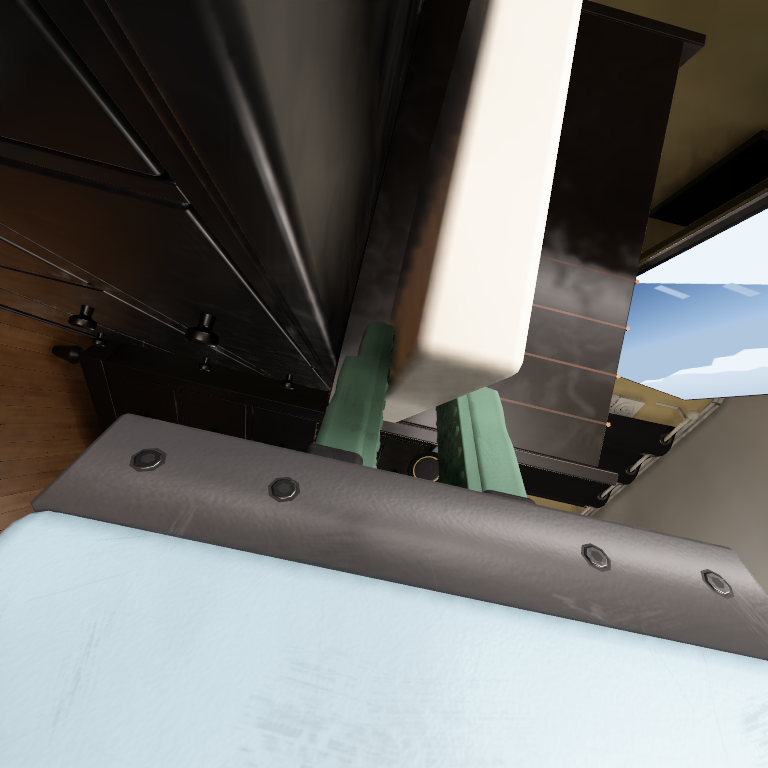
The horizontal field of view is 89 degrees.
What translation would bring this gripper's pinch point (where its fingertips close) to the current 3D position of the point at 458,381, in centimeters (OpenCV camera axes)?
(0.3, 1.1, -6.9)

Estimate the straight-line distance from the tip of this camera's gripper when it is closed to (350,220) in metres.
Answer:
0.107

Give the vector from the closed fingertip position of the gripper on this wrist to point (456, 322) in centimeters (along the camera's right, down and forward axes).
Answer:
(0.0, 0.1, -8.4)

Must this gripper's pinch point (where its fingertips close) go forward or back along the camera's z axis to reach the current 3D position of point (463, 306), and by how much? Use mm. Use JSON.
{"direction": "back", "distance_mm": 84}

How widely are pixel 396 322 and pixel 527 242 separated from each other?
0.086 meters

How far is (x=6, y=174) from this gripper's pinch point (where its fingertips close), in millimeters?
206

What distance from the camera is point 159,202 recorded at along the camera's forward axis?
0.171 meters

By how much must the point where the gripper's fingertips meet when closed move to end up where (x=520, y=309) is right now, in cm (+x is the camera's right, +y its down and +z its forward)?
(1.2, -0.2, -8.3)

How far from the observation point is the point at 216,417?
1350 mm

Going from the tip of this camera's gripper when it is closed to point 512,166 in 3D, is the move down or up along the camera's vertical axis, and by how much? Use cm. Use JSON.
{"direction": "up", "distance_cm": 2.9}

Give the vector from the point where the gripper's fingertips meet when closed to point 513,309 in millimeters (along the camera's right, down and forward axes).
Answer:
(10, -2, -83)

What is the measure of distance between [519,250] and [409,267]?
8.5 cm

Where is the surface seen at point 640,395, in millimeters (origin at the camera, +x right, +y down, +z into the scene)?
(1181, 53, 1783)

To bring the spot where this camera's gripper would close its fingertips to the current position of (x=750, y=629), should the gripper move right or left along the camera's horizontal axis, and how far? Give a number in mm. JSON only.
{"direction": "right", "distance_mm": 42}

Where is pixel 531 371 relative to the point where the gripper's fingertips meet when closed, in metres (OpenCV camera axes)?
(0.120, 0.000, 0.196)

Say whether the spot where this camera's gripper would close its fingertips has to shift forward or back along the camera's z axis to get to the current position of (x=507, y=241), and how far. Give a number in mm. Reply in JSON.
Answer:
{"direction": "back", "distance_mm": 81}

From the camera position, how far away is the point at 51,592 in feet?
0.135

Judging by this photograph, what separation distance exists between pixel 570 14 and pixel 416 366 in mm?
79

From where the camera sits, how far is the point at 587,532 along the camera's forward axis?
0.066 metres

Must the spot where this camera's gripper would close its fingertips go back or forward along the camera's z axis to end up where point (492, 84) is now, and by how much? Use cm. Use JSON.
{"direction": "back", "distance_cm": 7.7}
